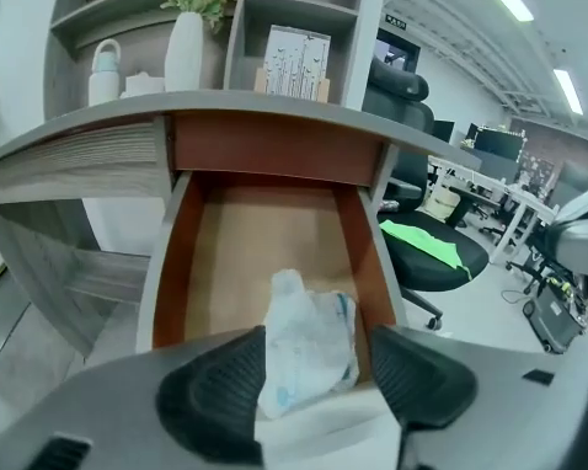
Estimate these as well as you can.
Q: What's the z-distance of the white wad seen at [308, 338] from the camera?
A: Roughly 12.1 cm from the viewpoint.
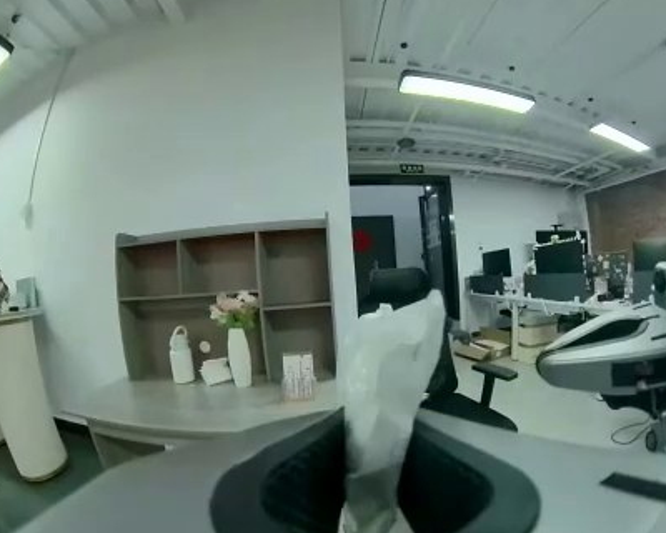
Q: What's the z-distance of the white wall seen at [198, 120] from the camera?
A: Roughly 103.9 cm from the viewpoint.
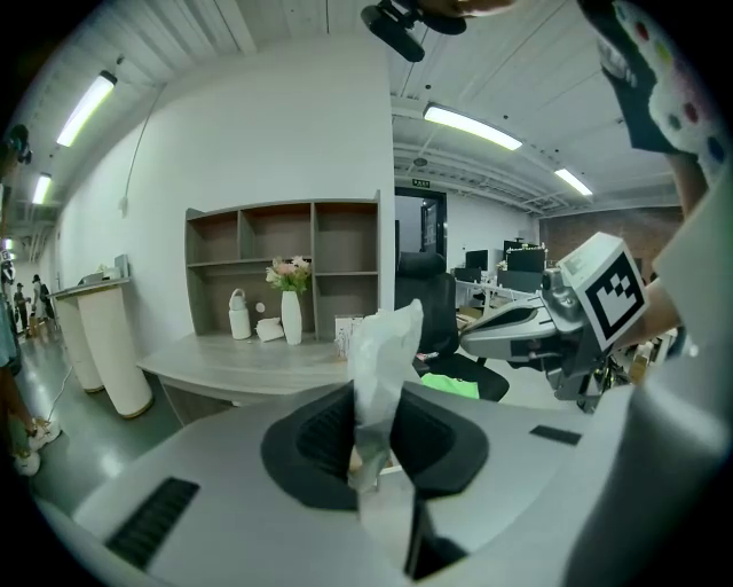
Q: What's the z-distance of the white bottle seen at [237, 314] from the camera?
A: Roughly 63.1 cm from the viewpoint.
